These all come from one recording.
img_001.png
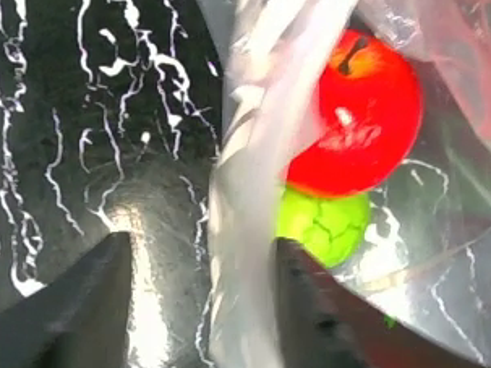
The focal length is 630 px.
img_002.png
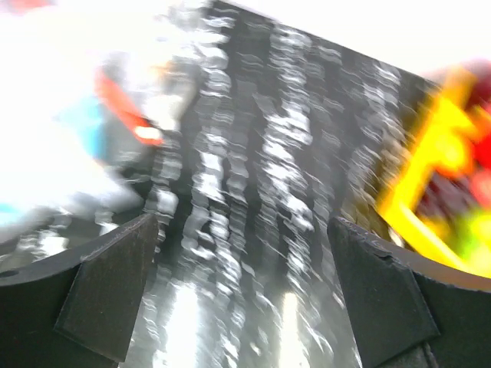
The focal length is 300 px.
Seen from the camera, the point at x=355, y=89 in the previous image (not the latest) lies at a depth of 287 millimeters.
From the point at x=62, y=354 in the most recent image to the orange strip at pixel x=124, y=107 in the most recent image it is 343 millimeters.
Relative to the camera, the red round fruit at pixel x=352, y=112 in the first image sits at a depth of 288 millimeters.
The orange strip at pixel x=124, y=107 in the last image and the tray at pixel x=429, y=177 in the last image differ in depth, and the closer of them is the orange strip.
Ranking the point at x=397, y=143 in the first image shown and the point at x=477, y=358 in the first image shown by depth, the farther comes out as the point at x=477, y=358 in the first image shown.
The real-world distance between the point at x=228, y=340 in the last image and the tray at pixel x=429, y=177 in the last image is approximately 381 millimeters.
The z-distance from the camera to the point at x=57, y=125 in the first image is 395 millimeters.
